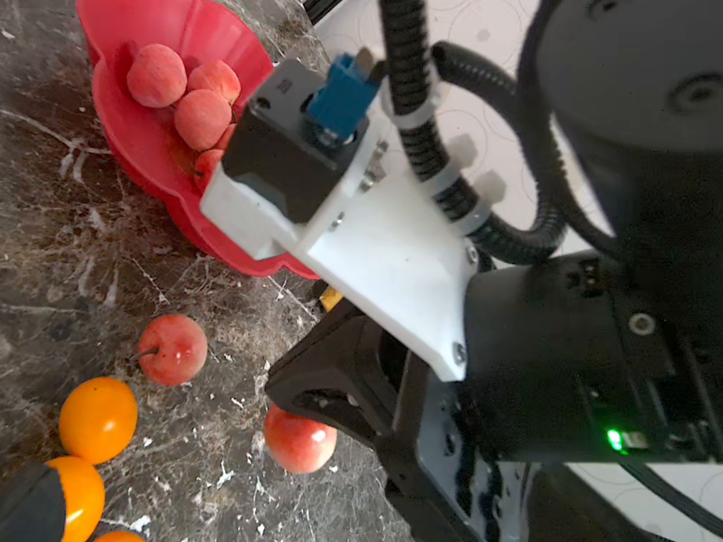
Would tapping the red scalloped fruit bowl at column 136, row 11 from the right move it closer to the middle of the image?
no

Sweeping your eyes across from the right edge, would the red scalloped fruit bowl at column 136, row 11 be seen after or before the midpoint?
after

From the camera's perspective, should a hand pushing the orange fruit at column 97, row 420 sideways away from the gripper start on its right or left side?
right

